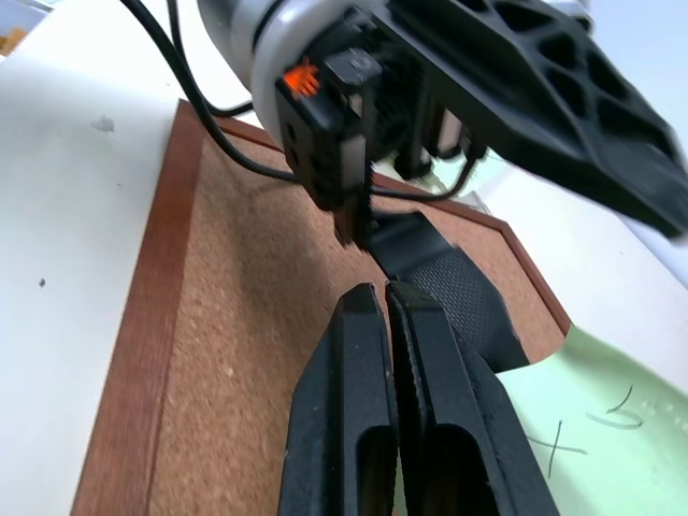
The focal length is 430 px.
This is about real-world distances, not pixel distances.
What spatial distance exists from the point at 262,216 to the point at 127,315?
0.096 metres

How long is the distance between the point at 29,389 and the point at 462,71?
0.494ft

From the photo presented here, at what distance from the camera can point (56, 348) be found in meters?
0.141

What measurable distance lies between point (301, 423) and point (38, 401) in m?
0.111

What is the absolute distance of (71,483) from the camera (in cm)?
11.8

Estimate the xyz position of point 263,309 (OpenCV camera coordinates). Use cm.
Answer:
(-3.2, 2.2, 18.2)

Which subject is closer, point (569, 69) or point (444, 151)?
point (569, 69)

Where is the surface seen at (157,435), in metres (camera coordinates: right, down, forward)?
(-0.054, 0.053, 0.126)

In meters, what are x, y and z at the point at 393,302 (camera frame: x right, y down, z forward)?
(0.011, 0.009, 0.086)

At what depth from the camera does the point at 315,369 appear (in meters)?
0.070

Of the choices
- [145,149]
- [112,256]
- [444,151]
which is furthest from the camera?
[145,149]

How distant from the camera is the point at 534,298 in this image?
12.41 inches

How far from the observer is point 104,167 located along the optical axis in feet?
0.699

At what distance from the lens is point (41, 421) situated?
12.4cm

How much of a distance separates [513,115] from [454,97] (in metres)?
0.015

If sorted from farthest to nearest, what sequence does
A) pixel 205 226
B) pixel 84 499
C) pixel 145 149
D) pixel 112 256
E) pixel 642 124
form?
pixel 145 149, pixel 205 226, pixel 112 256, pixel 84 499, pixel 642 124

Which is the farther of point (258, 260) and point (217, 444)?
point (258, 260)

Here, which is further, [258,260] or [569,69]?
[258,260]

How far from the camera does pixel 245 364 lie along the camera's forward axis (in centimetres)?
15.9

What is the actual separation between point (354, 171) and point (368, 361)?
0.080 metres

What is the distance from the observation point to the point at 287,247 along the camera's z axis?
0.219 meters

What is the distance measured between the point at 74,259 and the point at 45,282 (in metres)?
0.015

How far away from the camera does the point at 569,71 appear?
0.256ft
